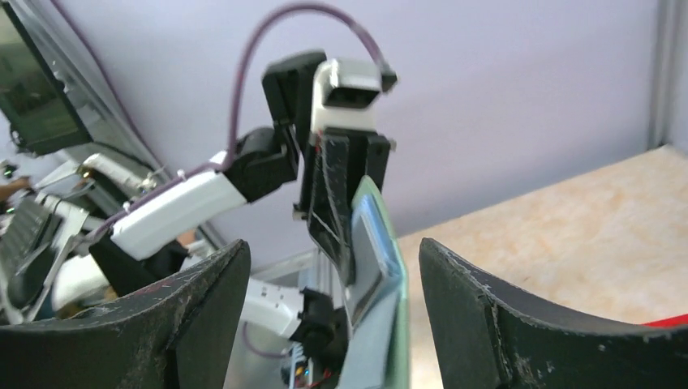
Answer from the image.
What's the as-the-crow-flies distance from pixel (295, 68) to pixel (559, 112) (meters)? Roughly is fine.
Around 0.63 m, point to point.
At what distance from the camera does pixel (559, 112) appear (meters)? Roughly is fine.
It's roughly 0.73 m from the lens.
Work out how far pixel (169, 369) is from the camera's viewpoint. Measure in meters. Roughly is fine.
Roughly 0.08 m from the viewpoint.
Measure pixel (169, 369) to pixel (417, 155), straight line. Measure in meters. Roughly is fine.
~0.73 m
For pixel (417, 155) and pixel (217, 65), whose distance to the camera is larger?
Pixel (417, 155) is the more distant one.
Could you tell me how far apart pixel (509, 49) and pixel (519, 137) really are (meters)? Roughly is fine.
I get 0.19 m.
